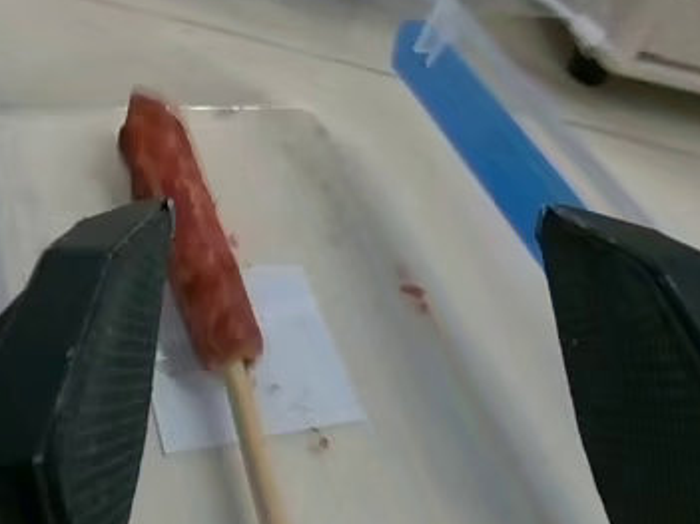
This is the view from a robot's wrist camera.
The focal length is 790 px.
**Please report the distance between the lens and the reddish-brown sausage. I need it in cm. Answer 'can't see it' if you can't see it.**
Approximately 18 cm.

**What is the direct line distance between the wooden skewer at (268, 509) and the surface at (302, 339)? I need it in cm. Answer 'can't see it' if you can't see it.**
Approximately 5 cm.

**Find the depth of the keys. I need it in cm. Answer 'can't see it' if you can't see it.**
can't see it

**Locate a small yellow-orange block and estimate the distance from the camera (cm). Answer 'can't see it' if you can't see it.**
can't see it

